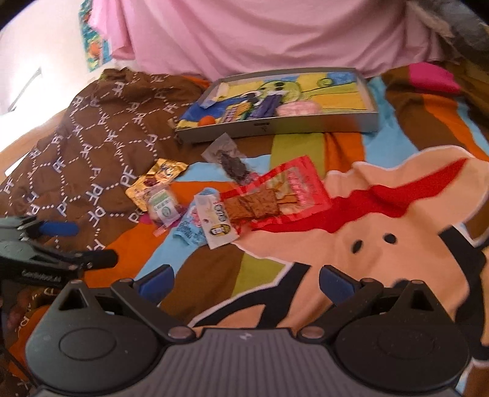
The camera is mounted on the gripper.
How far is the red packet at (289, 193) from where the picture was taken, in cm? Approx. 28.3cm.
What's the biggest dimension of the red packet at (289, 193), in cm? Approx. 12.5cm.
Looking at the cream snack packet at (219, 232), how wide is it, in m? Approx. 0.035m.
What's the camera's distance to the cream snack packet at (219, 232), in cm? Approx. 27.5cm.
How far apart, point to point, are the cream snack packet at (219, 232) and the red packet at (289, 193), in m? Approx. 0.099m.
